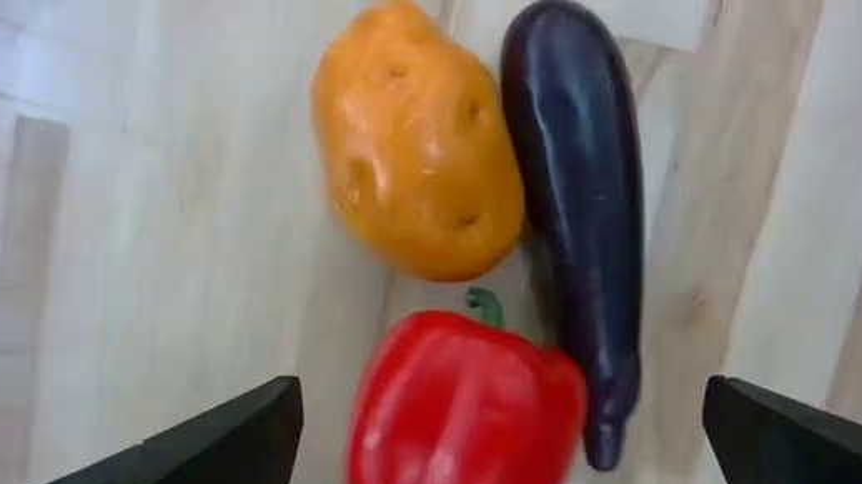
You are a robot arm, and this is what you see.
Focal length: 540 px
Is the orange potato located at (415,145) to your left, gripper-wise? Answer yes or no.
yes
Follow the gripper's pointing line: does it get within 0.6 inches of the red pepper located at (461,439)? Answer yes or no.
no
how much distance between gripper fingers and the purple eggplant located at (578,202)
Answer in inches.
3.6 inches
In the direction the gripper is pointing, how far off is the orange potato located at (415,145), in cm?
7.0 centimeters
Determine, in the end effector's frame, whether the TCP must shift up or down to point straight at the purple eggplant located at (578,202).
up
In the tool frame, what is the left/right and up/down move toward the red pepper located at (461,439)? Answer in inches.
left by 0.4 inches, down by 1.2 inches
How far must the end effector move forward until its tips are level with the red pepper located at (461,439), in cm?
2.9 centimeters
